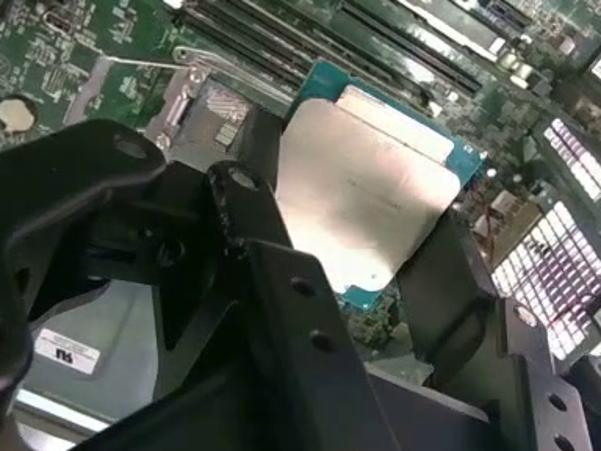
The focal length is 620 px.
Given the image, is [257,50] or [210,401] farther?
[257,50]

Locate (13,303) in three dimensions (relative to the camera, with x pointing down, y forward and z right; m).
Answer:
(0.008, 0.067, -0.031)

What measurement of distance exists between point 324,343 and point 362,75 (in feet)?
0.910

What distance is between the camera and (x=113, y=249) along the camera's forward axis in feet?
0.334

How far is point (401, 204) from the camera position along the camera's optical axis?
14.4 cm

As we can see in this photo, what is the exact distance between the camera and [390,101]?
0.137m

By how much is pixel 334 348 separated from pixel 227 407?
15 millimetres

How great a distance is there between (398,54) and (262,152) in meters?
0.225

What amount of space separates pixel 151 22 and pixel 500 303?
0.884ft

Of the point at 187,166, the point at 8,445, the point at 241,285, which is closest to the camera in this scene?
the point at 8,445

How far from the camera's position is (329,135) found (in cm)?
13.6

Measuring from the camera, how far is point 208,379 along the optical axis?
7.7 centimetres

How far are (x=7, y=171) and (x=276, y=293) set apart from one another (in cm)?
4.1

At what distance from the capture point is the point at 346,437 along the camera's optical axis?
0.065 m

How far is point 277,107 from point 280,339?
0.286 m

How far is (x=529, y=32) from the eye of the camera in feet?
1.061

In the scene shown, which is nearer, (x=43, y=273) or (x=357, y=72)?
(x=43, y=273)

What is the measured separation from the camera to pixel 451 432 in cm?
8.5

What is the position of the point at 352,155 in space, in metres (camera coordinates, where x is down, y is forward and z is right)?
(-0.016, 0.138, 0.012)

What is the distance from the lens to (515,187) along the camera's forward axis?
1.192ft

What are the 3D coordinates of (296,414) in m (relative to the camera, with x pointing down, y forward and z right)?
(0.020, 0.066, 0.000)

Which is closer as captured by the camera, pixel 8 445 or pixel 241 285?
pixel 8 445

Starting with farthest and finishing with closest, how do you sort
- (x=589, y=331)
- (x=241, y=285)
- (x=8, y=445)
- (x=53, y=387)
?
(x=53, y=387) > (x=589, y=331) > (x=241, y=285) > (x=8, y=445)
